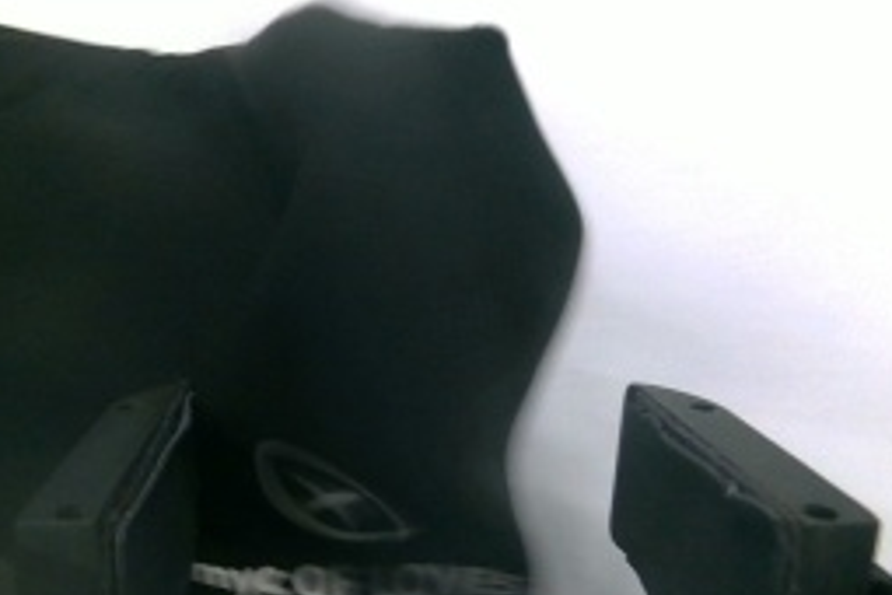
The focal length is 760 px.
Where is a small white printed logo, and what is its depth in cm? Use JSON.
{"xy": [334, 495], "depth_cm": 12.6}
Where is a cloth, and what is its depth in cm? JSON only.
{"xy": [386, 285], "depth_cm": 13.9}
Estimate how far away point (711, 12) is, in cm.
18.6
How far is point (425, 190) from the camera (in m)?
0.148
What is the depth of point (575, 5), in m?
0.188
